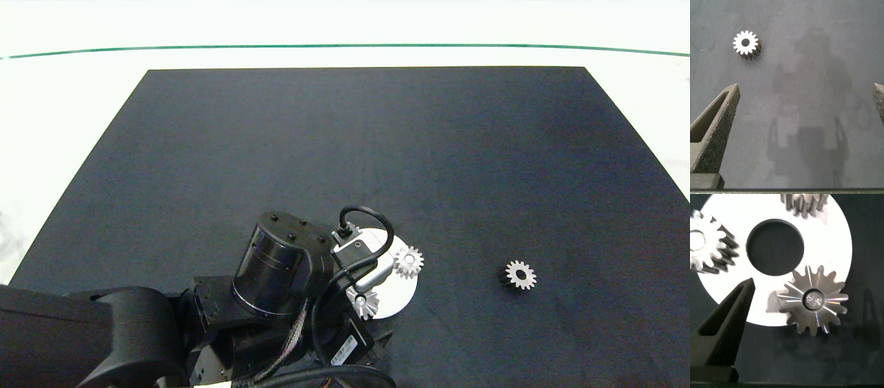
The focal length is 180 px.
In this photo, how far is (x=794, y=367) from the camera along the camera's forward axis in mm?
163

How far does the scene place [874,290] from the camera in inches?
6.46

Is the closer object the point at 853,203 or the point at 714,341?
the point at 714,341

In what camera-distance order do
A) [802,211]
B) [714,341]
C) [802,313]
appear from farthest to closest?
[802,211]
[802,313]
[714,341]

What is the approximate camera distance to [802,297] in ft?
0.40

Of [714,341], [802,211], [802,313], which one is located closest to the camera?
[714,341]

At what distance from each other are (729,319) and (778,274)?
0.08 meters

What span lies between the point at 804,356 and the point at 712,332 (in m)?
0.10

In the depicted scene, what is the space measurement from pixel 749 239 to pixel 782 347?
0.341 feet

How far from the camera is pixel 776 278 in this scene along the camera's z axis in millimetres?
155

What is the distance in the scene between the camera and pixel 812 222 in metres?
0.16

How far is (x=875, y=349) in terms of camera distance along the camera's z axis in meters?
0.16

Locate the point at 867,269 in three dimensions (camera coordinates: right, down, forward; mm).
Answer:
(79, -21, 164)

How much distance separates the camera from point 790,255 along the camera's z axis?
162mm

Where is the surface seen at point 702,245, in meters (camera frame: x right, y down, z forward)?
(-0.058, -0.031, 0.128)

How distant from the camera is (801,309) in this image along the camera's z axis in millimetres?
121

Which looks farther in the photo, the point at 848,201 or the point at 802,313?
the point at 848,201

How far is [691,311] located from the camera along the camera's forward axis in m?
0.16

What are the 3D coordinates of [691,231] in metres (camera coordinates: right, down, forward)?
(-0.066, -0.041, 0.128)

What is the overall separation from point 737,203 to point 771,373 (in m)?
0.15

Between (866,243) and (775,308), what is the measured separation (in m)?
0.11
